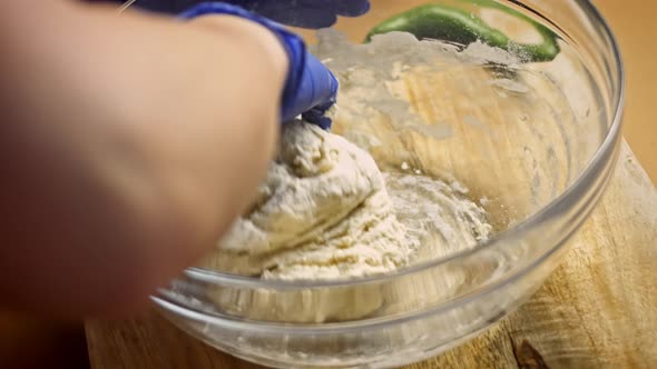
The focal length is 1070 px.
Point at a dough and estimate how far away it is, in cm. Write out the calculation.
Location: (316, 215)
Edge pixels: (205, 263), (385, 190)
Apparent size = √((385 - 205)² + (263 - 190)²) = 194 px
Real size ≈ 12.0 cm
Distance = focal length · real size / apparent size = 1070 · 12.0 / 194 = 66.2 cm
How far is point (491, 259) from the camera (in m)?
0.570
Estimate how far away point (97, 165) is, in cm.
44.1
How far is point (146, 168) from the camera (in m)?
0.446
